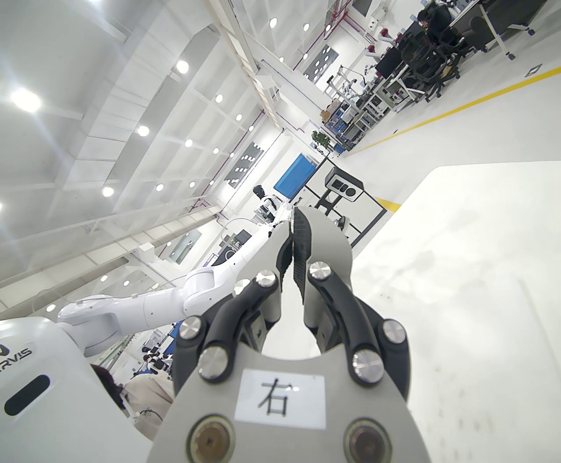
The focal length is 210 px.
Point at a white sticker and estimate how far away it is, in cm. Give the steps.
Location: (269, 397)
Endpoints: (238, 395), (325, 403)
Apparent size = sqrt((325 - 238)**2 + (403 - 395)**2) = 87 px
Actual size ~ 2.2 cm
Distance from the camera = focal length * actual size / apparent size = 210 * 2.2 / 87 = 5.3 cm
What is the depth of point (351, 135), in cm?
540.7
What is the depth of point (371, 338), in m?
0.062
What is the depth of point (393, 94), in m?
3.986
